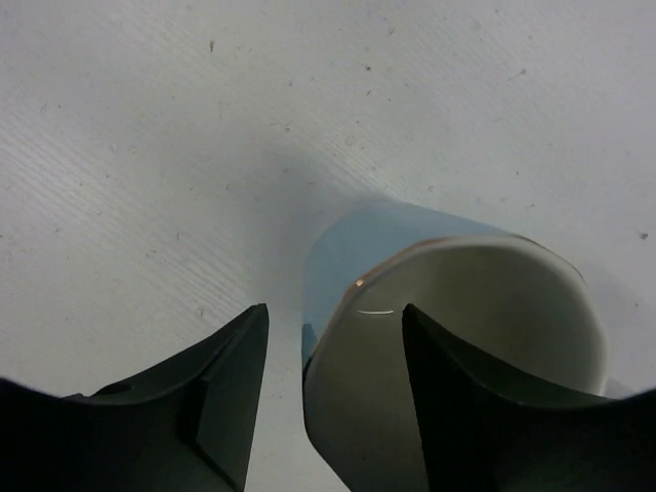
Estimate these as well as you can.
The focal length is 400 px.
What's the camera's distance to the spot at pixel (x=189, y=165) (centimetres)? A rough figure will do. The camera is 19 centimetres from the spot at pixel (x=189, y=165).
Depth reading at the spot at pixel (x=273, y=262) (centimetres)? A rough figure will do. Roughly 20 centimetres from the viewpoint.
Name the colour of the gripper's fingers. The gripper's fingers are black.
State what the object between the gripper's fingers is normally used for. Holding drinks.
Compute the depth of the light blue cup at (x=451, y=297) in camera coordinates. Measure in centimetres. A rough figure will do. Depth: 20 centimetres.
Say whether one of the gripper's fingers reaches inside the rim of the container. Yes, it does.
